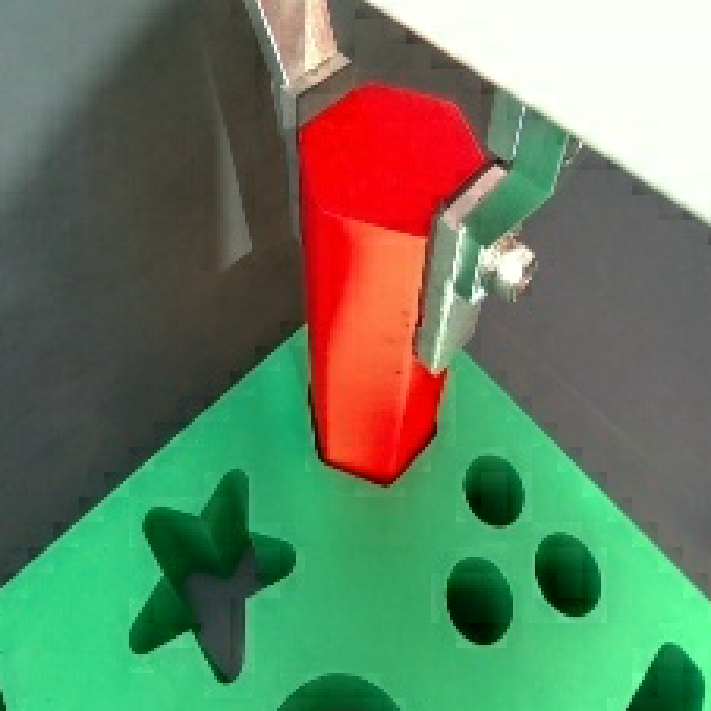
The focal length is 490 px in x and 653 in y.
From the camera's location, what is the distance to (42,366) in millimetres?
211

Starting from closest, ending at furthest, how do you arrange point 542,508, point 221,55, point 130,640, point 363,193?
point 363,193 → point 130,640 → point 542,508 → point 221,55

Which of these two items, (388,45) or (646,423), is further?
(388,45)

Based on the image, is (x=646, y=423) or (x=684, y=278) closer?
(x=646, y=423)

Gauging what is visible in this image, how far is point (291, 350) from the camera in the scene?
213 millimetres

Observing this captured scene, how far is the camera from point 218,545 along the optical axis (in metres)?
0.195

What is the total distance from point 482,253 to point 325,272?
41 millimetres

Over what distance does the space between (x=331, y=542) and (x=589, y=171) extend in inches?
11.42

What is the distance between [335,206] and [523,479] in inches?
4.40

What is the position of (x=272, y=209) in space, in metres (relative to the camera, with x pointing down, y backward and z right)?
(-0.058, -0.264, -0.045)

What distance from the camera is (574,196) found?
338 mm

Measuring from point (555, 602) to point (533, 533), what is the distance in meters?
0.038

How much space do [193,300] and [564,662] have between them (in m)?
0.195

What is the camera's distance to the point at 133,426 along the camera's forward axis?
9.04 inches

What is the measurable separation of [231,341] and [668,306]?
0.821 ft

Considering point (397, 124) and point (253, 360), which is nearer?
point (397, 124)

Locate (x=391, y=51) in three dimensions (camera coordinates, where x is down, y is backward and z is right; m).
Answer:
(-0.138, -0.301, 0.022)

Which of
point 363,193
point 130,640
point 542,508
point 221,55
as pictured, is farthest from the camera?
point 221,55

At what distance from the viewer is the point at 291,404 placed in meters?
0.200

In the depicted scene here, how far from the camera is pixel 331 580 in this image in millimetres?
165

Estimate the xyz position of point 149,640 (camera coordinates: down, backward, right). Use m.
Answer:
(0.075, -0.167, -0.072)

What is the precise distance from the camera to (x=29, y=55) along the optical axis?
208mm

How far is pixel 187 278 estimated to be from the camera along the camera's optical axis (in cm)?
24.2
